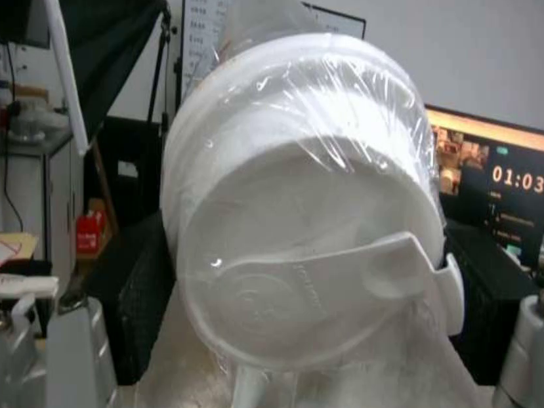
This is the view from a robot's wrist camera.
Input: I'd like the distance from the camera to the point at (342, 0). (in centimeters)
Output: 261.0 centimeters
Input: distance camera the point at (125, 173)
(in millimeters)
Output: 2479 millimeters
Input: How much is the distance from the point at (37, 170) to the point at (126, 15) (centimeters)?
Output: 80.3 centimeters
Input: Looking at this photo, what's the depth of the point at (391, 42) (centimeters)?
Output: 275.8 centimeters
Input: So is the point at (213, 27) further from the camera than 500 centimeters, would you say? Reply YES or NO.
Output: NO
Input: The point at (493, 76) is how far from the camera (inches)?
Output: 116.0 inches
